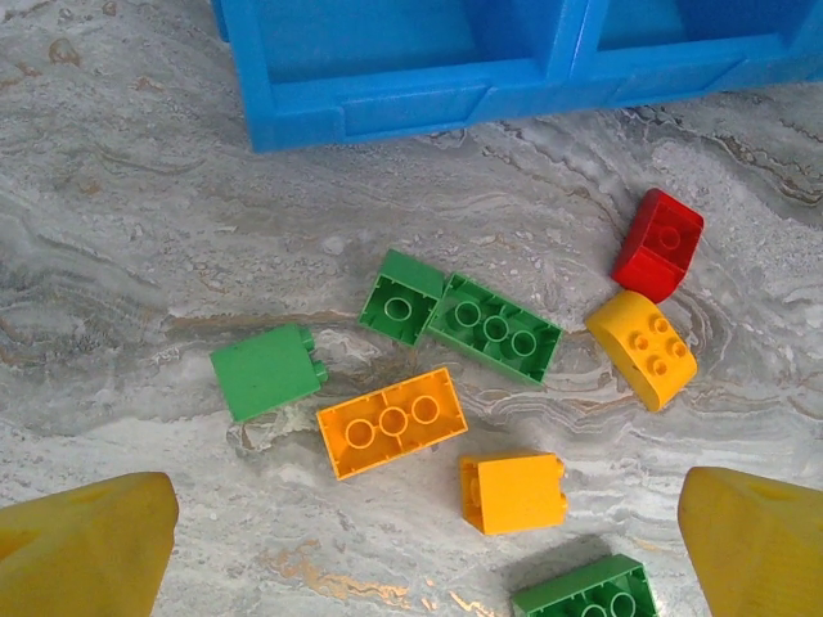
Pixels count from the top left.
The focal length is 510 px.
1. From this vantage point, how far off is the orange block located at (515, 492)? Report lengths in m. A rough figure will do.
0.23 m, roughly.
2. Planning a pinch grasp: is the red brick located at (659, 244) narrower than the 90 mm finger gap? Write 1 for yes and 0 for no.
1
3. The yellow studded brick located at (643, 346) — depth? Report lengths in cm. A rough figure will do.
The camera is 27 cm from the yellow studded brick located at (643, 346).
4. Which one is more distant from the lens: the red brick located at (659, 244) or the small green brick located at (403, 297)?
It's the red brick.
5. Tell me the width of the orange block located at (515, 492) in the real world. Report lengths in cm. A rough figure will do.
It measures about 3 cm.
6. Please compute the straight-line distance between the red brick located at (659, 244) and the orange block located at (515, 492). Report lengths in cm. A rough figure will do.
~16 cm
